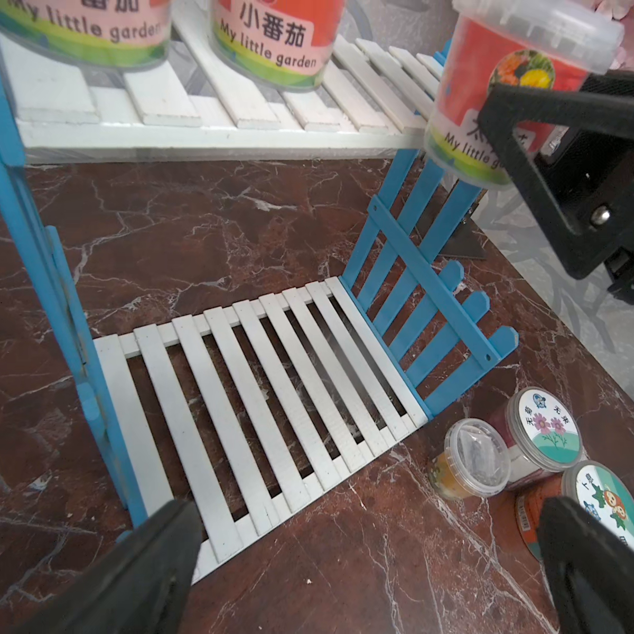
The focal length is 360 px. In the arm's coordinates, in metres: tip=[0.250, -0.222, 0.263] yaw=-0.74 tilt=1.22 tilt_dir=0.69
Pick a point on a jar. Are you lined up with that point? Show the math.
Jar: pixel (534, 423)
Spot straight below the gripper: (245, 602)
Gap right in the image ≈ 0.253 m
Gap up in the image ≈ 0.141 m
Image right, in the arm's axes = (cos(yaw), sin(yaw)) = (cos(-0.74), sin(-0.74)) = (0.738, -0.674)
Image up, in the arm's axes = (-sin(yaw), cos(yaw)) = (0.674, 0.738)
Move = gap right * image right + gap up * image up = 0.253 * (0.738, -0.674) + 0.141 * (0.674, 0.738) = (0.282, -0.066) m
Goal = tip + move = (0.250, -0.222) + (0.282, -0.066) = (0.532, -0.288) m
Length of the move = sqrt(0.282^2 + (-0.066)^2) = 0.290 m
Lined up (within 0.02 m)? 0.290 >= 0.02, so no
